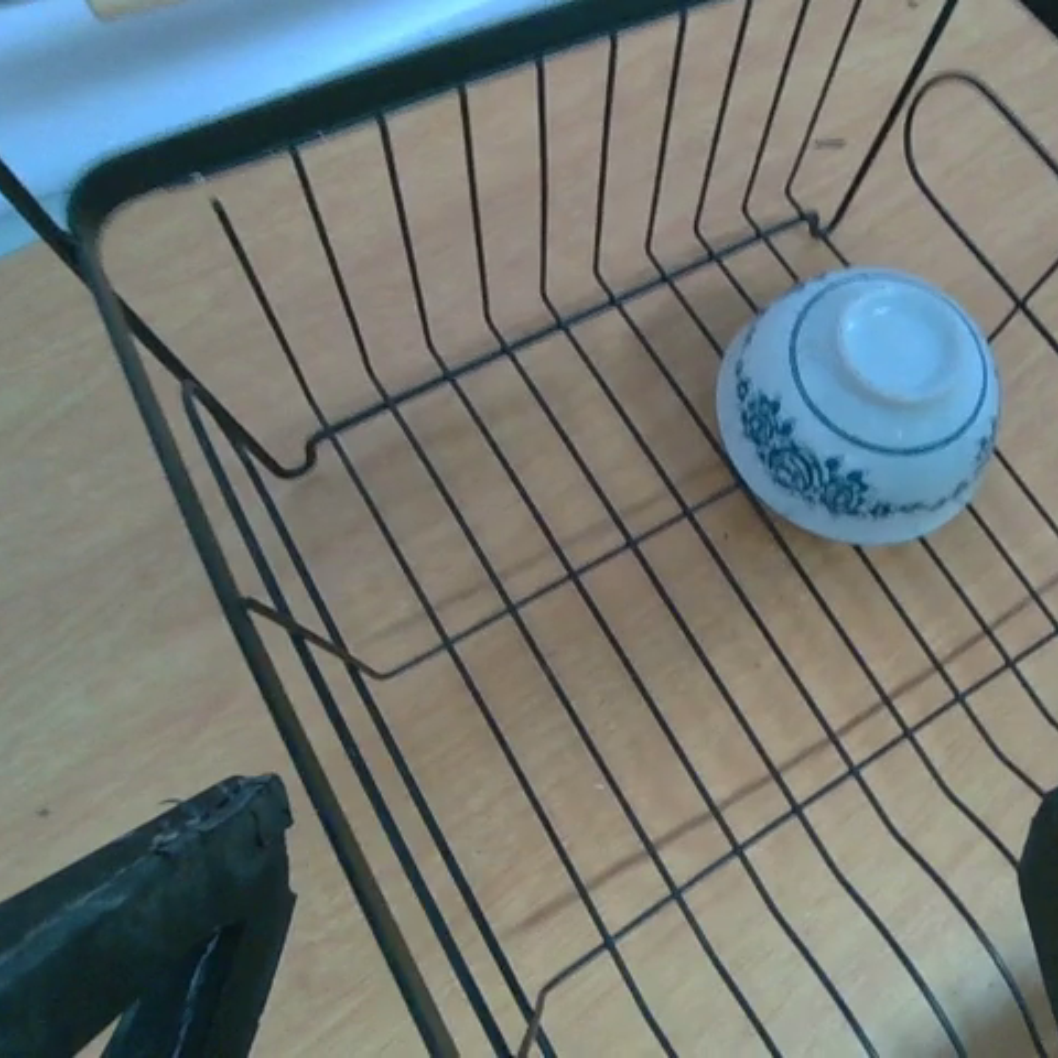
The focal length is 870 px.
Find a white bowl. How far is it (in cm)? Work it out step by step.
Location: (858, 391)
Endpoints: (717, 406), (999, 406)
Apparent span = 999 - 717 = 282 px
Real span ~ 10.8 cm
Distance from the camera = focal length * real span / apparent span = 870 * 10.8 / 282 = 33.3 cm
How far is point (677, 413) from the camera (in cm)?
38.1
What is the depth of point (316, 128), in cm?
23.0
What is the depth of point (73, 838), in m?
0.299
